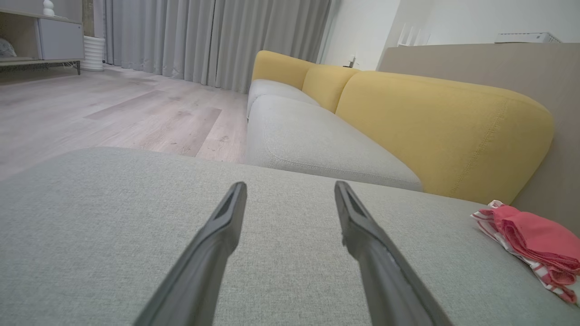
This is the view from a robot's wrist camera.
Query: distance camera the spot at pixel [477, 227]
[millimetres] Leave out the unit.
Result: 396
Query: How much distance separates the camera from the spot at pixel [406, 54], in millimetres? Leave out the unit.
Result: 1451
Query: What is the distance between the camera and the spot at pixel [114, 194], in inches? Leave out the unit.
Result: 10.2
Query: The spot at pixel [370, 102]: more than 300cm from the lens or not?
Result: no
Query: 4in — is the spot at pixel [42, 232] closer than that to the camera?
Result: no
